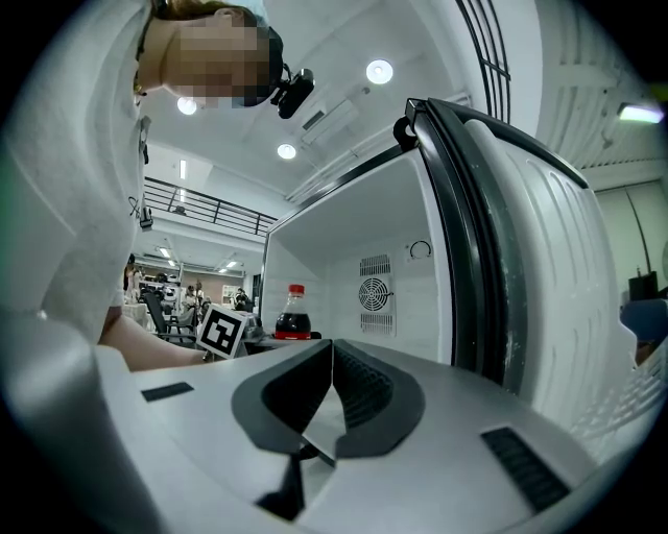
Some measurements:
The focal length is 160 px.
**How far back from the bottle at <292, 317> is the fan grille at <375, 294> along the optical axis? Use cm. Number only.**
13.1

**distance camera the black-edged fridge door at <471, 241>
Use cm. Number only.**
7.6

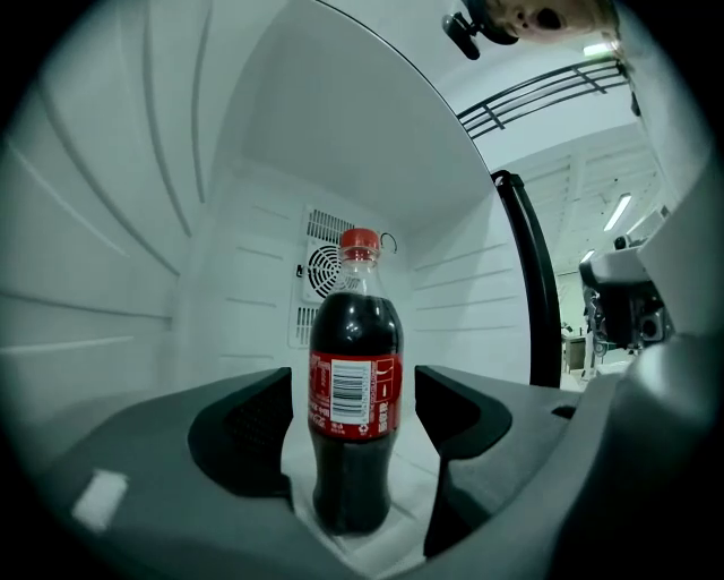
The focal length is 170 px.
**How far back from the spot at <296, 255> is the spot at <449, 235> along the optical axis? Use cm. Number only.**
7.1

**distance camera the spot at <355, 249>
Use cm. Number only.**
11.4

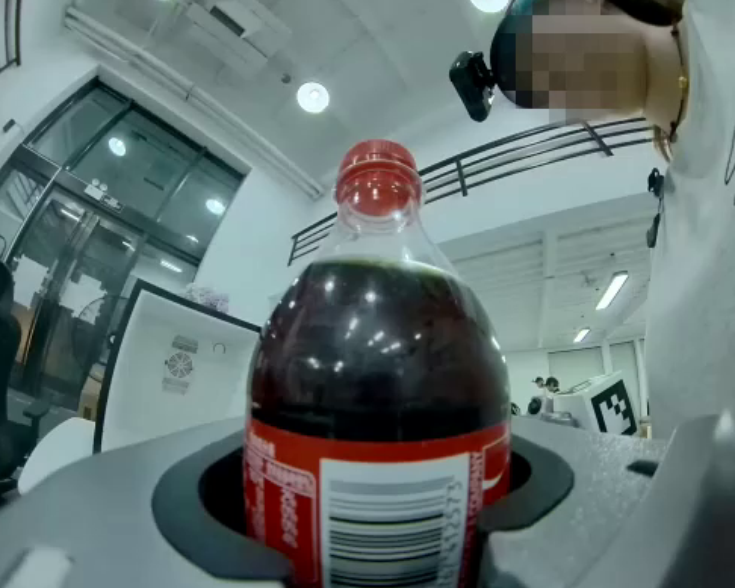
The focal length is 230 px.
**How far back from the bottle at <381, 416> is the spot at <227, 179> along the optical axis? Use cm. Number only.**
339.1

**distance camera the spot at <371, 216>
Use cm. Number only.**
8.6

